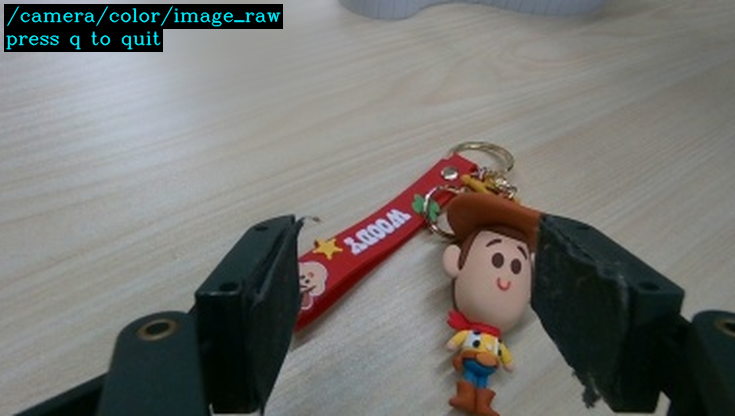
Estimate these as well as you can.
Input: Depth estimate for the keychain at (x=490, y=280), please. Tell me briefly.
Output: Approximately 130 millimetres.
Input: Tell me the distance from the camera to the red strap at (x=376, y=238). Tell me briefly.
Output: Approximately 154 millimetres.
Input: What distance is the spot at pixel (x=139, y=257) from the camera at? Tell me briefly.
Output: I'd estimate 148 millimetres.
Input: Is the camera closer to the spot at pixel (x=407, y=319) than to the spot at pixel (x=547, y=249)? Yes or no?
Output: no
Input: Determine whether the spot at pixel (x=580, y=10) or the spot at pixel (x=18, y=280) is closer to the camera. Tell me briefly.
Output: Closer: the spot at pixel (x=18, y=280)
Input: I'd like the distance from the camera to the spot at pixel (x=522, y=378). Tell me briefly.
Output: The depth is 133 millimetres.
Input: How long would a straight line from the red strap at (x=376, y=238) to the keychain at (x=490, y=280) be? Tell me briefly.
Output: They're about 44 millimetres apart.
